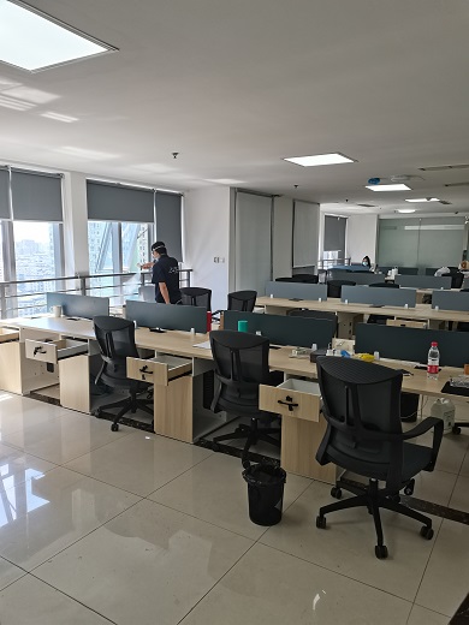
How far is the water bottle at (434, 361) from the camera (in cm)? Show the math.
Endpoints: (434, 341), (432, 377)
True size ≈ 22.3 cm
Size in pixels = √((434 - 432)² + (377 - 341)²) = 36 px
Focal length ≈ 470 px
Distance from the camera = focal length · true size / size in pixels = 470 · 22.3 / 36 = 291.1 cm
